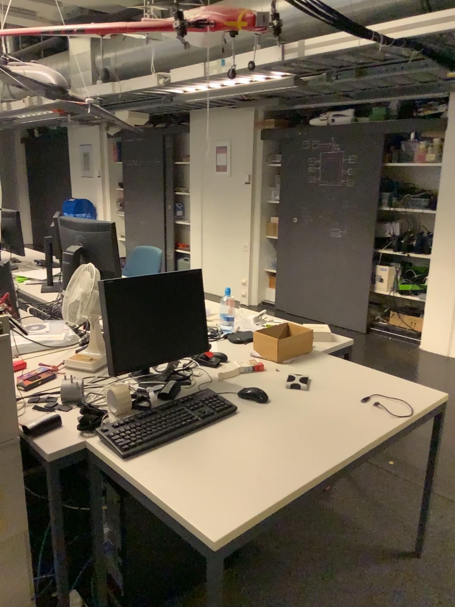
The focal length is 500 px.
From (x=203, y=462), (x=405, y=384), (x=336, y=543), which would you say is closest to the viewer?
(x=203, y=462)

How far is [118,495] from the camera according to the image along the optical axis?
1.70 m

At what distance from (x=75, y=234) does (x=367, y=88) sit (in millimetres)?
2119

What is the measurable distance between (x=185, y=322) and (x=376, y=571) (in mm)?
1252

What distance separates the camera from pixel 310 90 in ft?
11.5

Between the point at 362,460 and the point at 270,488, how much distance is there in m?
0.41

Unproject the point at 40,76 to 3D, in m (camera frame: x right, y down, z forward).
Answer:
(-1.09, -1.29, 2.94)

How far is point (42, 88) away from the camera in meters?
3.01

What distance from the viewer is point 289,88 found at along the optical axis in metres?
3.45

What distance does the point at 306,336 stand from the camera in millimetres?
2318

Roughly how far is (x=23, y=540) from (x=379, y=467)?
1819 mm

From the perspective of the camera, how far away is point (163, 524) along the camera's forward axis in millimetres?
1682

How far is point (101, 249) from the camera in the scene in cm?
292

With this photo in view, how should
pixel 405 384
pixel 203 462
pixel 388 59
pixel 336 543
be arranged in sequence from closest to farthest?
pixel 203 462
pixel 405 384
pixel 336 543
pixel 388 59

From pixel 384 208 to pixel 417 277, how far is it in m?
0.71

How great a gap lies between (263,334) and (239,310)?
47 centimetres

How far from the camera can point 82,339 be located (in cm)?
218

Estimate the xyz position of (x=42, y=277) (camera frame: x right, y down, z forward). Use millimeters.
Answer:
(-1324, -140, 3623)

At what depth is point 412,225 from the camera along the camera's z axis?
4.63 m

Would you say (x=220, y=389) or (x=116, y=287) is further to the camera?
(x=220, y=389)

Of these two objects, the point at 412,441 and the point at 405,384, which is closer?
the point at 405,384

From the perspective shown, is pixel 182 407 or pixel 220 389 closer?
pixel 182 407

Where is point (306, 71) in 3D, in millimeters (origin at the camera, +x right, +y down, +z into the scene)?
(479, -1364, 3043)
